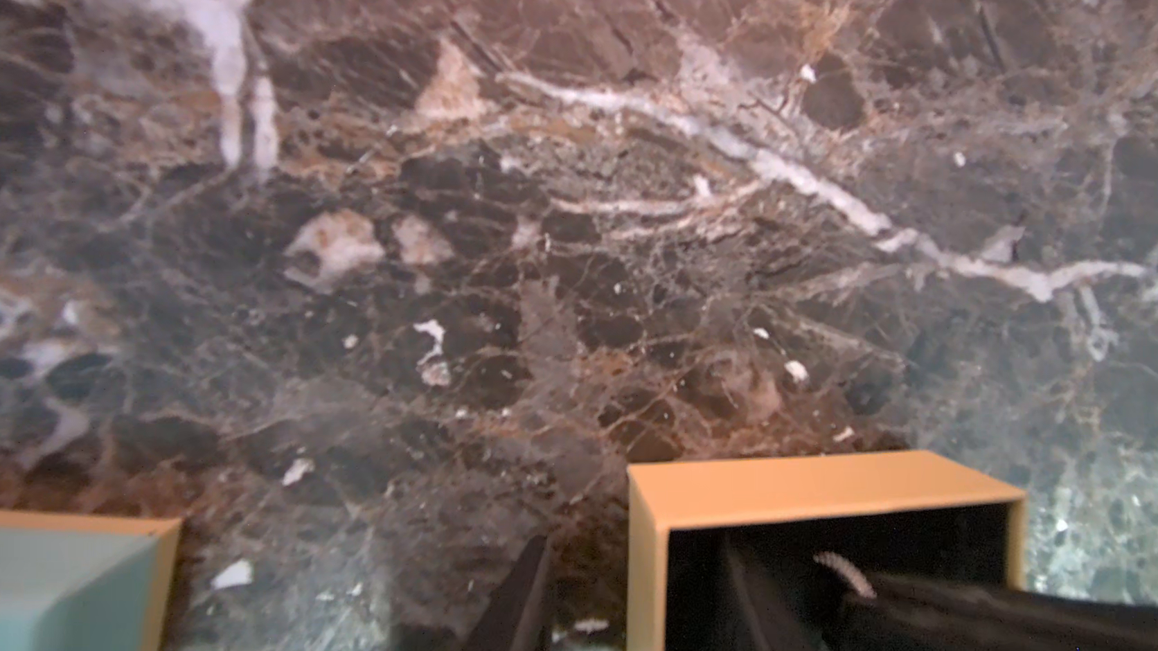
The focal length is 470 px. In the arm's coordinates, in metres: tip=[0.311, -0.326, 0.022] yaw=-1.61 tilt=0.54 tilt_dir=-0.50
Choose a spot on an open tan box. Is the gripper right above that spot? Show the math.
Open tan box: pixel (821, 485)
Spot straight below the gripper: (632, 559)
Gap right in the image ≈ 0.036 m
Gap up in the image ≈ 0.014 m
Image right, in the arm's axes = (cos(yaw), sin(yaw)) = (cos(-1.61), sin(-1.61)) = (-0.039, -0.999)
Image up, in the arm's axes = (-sin(yaw), cos(yaw)) = (0.999, -0.039)
Move = gap right * image right + gap up * image up = 0.036 * (-0.039, -0.999) + 0.014 * (0.999, -0.039) = (0.013, -0.037) m
Target = tip + move = (0.311, -0.326) + (0.013, -0.037) = (0.324, -0.363) m
Distance to move = sqrt(0.013^2 + (-0.037)^2) = 0.039 m
Lined up (within 0.02 m)? 0.039 >= 0.02, so no
